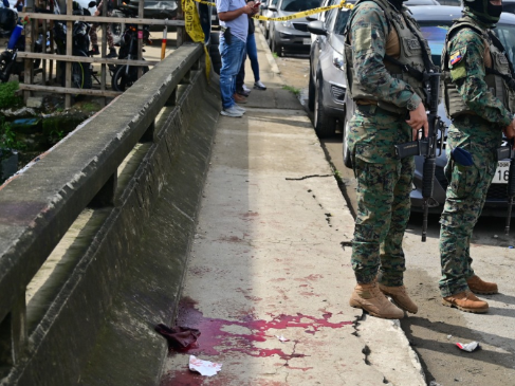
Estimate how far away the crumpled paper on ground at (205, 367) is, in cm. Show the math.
Opposite edges: (188, 360), (221, 369)
Physical size ≈ 14.1 cm
Size in pixels = √((221 - 188)² + (369 - 360)²) = 34 px
Focal length ≈ 880 px
Distance from the camera = focal length · physical size / size in pixels = 880 · 14.1 / 34 = 364.9 cm
